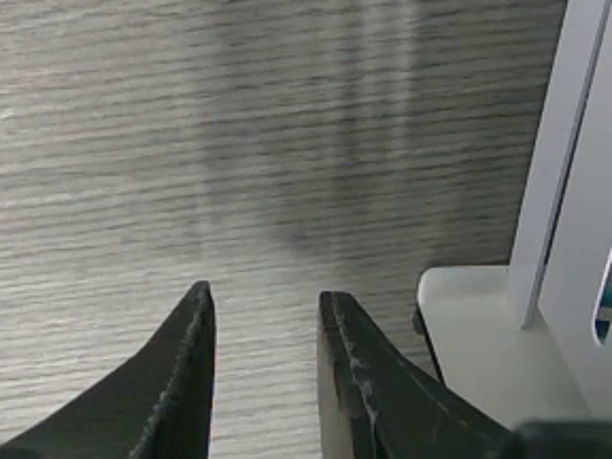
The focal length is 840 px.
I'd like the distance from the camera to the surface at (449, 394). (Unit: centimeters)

about 9.8 cm

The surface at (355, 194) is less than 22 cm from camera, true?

yes

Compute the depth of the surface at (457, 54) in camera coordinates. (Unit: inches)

about 5.6 in

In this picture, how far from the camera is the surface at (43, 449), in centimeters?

about 7.9 cm

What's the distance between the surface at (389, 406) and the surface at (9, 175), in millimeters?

about 86 mm

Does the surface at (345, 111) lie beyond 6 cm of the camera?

yes

